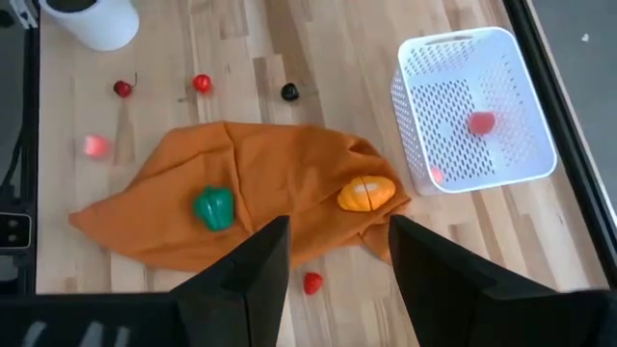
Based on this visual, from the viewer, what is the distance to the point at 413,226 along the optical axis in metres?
0.094

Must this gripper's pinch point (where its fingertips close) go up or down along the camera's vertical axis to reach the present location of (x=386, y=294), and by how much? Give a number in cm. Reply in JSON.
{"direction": "down", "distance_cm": 13.4}

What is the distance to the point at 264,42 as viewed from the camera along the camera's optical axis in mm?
474

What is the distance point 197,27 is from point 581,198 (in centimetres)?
60.3

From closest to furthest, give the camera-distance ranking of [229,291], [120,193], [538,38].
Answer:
[229,291], [120,193], [538,38]

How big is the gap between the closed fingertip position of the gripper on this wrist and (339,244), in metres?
0.306

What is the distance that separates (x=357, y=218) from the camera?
1.313ft

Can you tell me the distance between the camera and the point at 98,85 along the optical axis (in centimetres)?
45.6

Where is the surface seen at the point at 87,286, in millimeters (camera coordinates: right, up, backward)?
(-290, -143, -394)

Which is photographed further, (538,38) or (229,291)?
(538,38)

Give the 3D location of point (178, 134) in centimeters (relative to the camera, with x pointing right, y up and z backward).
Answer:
(-17.7, 5.2, -40.6)

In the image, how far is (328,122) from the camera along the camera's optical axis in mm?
446

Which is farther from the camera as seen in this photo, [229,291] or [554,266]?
[554,266]

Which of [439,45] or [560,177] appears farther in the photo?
[560,177]

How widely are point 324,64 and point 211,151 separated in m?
0.209

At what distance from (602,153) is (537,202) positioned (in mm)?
1340

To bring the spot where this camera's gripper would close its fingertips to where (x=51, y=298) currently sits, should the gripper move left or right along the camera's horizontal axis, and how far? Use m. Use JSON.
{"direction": "left", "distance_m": 0.041}

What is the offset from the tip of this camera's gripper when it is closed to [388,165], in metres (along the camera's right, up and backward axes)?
(0.085, 0.030, -0.301)

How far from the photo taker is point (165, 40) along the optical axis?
474 mm

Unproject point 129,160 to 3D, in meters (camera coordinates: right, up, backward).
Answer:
(-0.257, 0.019, -0.432)

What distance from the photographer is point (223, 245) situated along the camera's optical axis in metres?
0.400

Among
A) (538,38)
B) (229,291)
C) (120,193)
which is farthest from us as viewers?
(538,38)

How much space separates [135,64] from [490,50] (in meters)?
0.501

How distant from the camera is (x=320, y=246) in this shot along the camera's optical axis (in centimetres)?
39.4

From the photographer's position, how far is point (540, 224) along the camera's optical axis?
0.416 metres

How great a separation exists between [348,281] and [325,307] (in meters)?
0.043

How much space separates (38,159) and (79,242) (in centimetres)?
13.7
